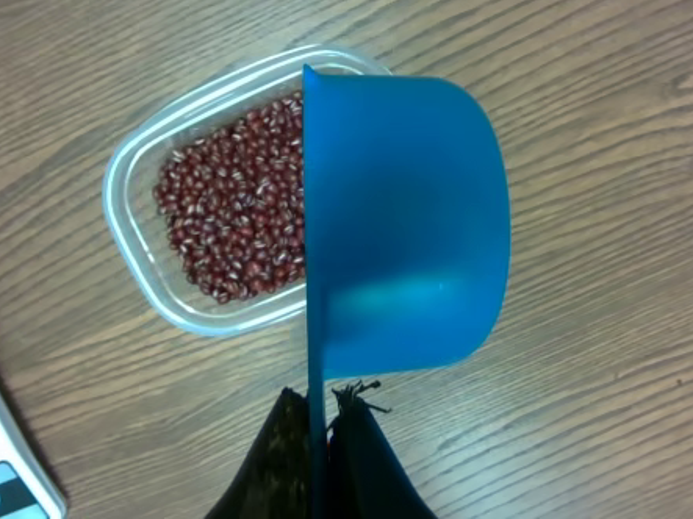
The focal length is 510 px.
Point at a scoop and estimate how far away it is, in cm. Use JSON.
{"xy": [410, 238], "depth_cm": 10.5}
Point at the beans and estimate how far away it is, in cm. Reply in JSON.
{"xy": [230, 191], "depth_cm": 27.5}
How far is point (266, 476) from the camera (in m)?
0.063
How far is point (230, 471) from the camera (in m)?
0.353
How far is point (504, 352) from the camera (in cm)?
33.8
